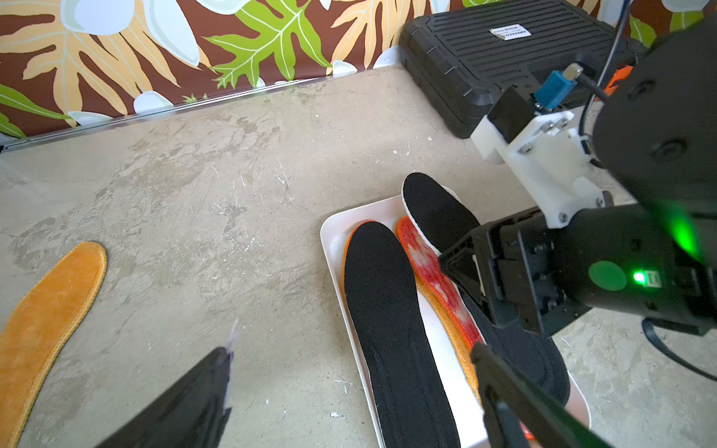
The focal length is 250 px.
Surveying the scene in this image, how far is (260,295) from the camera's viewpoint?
30.5 centimetres

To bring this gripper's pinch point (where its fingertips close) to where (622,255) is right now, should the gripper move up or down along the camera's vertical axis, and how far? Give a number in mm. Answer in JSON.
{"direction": "up", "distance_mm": 34}

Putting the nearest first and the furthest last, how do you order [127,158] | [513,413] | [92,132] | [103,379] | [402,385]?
[513,413] → [402,385] → [103,379] → [127,158] → [92,132]

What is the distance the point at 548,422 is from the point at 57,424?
404mm

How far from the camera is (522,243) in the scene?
0.488 ft

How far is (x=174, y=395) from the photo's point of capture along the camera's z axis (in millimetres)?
70

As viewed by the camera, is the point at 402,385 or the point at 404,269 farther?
the point at 404,269

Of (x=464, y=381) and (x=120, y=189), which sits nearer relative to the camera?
(x=464, y=381)

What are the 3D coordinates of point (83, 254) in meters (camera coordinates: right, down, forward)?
(-0.345, 0.042, 0.318)

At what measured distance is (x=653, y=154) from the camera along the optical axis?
0.074m

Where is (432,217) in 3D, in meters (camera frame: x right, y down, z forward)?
(0.081, -0.002, 0.267)

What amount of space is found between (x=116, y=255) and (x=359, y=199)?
33.0 cm

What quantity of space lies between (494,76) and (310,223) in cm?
36.3

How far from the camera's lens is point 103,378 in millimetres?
260

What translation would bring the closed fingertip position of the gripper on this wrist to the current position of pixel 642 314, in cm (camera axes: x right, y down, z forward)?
(13.5, -0.8, 2.3)

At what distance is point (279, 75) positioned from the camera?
1.735ft

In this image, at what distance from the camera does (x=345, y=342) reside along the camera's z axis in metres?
0.281

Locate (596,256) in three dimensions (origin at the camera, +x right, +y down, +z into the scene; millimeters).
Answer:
(126, 18, 131)

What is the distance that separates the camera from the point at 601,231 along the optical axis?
0.432ft

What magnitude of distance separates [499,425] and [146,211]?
45.4 cm

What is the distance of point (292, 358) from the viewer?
272mm

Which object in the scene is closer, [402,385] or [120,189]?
[402,385]

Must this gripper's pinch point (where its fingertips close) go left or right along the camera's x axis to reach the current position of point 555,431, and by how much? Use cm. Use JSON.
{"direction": "right", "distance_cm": 4.8}

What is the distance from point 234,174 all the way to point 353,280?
0.259 m

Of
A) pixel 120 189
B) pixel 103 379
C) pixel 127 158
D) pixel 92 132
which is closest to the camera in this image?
pixel 103 379

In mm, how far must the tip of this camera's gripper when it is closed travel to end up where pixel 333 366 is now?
200

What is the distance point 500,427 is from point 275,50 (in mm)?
581
